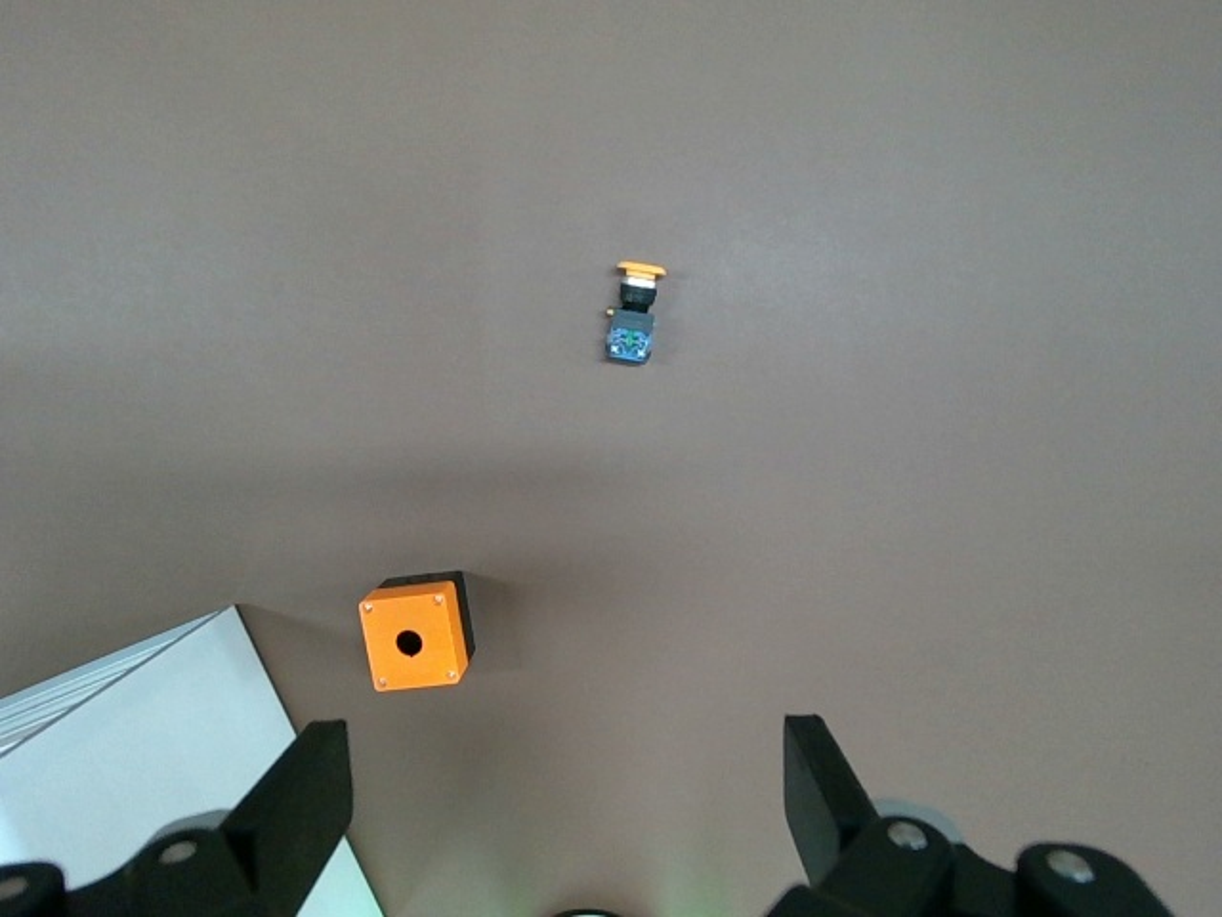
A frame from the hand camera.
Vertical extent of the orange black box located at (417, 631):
6.1 cm
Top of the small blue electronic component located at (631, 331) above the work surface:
2.8 cm
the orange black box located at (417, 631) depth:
59.5 cm
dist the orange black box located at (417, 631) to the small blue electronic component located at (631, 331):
29.5 cm
